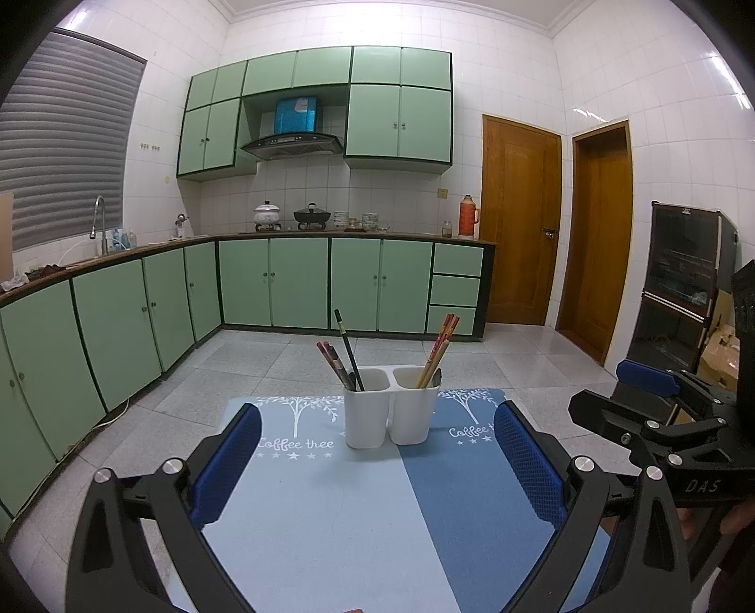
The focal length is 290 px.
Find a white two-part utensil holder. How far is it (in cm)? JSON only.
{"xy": [391, 405], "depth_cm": 43.1}
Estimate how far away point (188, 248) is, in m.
1.607
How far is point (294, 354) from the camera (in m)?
1.873
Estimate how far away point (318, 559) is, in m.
0.249
